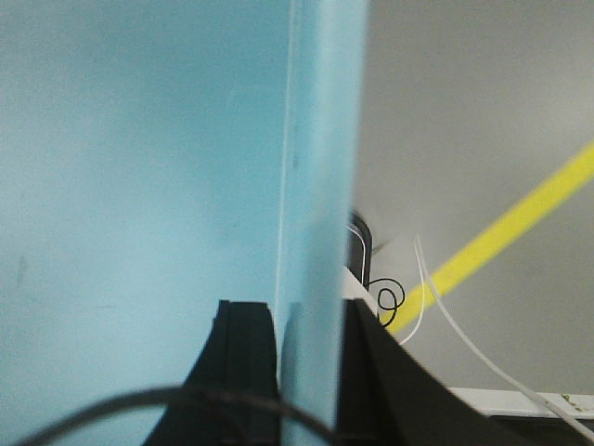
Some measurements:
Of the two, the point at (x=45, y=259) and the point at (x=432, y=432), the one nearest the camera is the point at (x=432, y=432).
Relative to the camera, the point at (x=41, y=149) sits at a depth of 7.5 inches.
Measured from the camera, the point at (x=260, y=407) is 3.1 inches away.
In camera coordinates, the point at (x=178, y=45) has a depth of 7.4 inches.
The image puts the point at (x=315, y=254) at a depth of 3.0 inches.
